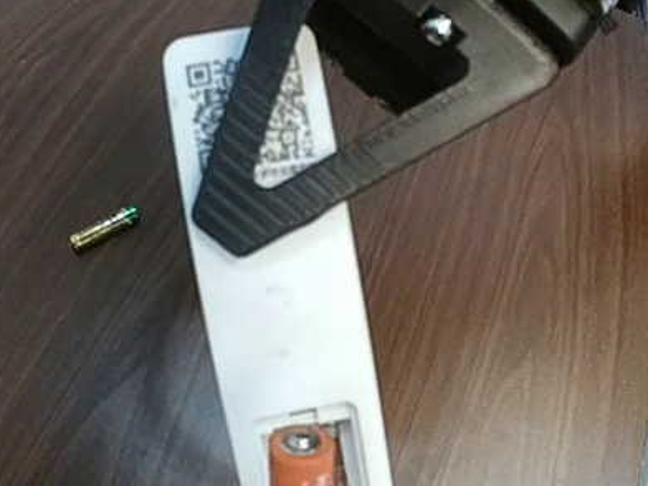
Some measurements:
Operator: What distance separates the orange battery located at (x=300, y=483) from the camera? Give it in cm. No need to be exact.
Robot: roughly 8 cm
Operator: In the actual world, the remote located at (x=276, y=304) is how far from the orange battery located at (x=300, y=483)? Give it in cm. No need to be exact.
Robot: roughly 5 cm
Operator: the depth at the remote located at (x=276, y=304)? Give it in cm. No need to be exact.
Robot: roughly 12 cm
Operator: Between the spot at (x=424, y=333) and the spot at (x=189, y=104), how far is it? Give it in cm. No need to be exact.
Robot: roughly 21 cm
